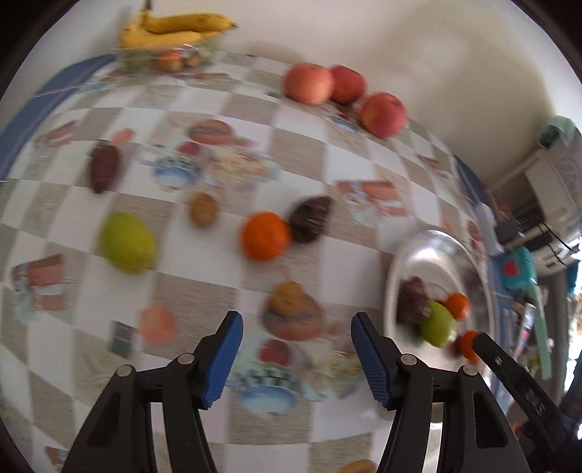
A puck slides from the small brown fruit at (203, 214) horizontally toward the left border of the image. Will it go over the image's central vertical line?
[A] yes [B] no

B

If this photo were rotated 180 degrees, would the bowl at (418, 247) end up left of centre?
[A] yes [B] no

A

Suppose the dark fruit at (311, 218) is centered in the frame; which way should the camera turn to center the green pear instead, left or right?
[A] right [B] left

B

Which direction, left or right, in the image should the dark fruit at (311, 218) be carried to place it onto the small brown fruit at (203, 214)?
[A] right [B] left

B

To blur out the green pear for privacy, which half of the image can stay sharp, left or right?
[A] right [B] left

A

